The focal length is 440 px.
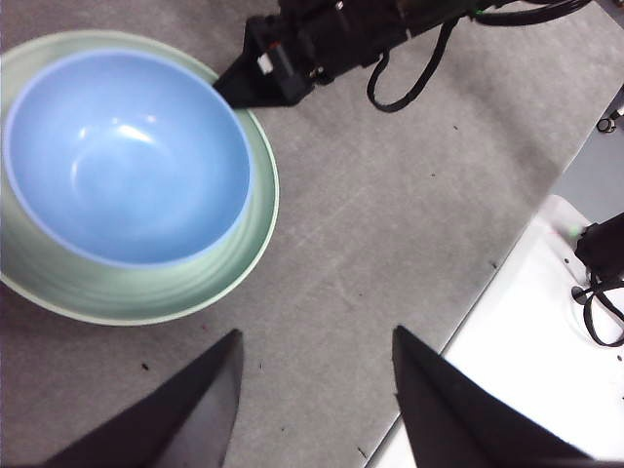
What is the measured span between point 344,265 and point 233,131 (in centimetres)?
14.2

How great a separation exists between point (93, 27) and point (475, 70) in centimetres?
42.5

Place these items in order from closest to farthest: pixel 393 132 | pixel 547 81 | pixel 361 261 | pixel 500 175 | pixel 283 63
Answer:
pixel 283 63
pixel 361 261
pixel 393 132
pixel 500 175
pixel 547 81

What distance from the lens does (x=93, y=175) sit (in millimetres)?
283

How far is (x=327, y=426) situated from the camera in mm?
310

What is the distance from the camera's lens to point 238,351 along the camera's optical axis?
0.11 meters

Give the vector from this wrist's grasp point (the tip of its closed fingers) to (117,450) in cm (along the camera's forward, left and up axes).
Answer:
(-5.3, 3.3, -0.4)

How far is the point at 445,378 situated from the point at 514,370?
0.34m

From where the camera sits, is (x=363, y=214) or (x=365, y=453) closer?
(x=365, y=453)

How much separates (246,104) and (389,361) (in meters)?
0.22

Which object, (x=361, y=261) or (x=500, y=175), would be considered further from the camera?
(x=500, y=175)

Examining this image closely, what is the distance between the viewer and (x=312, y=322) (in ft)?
1.11

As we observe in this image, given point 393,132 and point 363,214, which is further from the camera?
point 393,132

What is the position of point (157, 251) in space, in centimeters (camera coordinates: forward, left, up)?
(27.9, 10.2, -1.0)

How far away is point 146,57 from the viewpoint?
27.5 cm

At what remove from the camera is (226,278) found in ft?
0.96

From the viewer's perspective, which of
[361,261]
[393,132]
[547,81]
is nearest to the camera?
[361,261]

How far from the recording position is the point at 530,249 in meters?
0.46

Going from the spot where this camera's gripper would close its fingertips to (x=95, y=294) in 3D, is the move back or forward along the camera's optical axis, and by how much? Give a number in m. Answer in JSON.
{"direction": "forward", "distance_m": 0.136}

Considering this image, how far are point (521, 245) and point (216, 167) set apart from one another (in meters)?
0.32

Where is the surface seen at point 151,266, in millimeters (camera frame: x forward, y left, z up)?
(260, 98, -19)

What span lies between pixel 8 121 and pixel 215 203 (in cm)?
12.1

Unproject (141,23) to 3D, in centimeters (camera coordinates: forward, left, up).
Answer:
(38.7, 15.4, 18.4)

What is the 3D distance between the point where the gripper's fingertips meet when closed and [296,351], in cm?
20.9

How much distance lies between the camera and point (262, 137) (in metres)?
0.35

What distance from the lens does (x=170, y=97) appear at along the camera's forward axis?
0.29 m

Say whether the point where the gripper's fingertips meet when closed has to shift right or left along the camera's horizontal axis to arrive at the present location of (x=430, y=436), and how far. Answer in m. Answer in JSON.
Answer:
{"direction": "right", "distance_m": 0.022}
